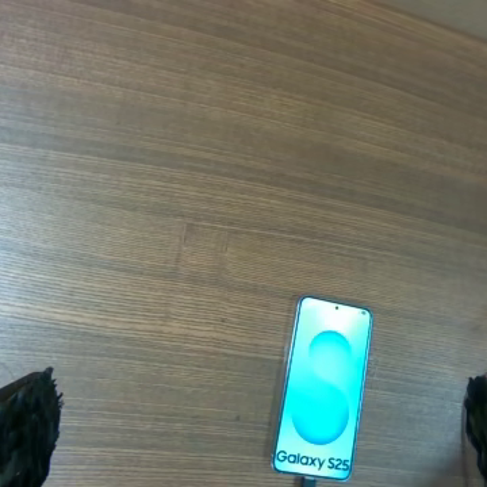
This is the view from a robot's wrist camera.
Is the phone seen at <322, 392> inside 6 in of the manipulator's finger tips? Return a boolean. false
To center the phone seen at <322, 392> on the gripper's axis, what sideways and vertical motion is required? 1.7 in to the right, 8.1 in down
